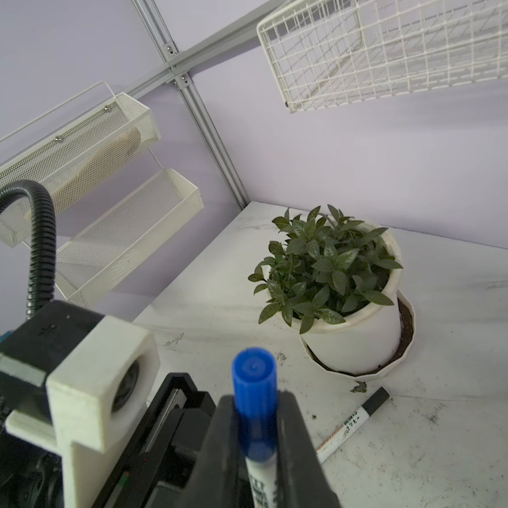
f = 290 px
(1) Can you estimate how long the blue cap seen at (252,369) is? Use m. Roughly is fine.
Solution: 0.03
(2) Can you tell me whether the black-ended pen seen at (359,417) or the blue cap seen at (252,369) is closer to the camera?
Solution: blue cap
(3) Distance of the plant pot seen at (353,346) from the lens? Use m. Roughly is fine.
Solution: 0.33
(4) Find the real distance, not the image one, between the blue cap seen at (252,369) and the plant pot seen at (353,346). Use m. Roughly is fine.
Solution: 0.29
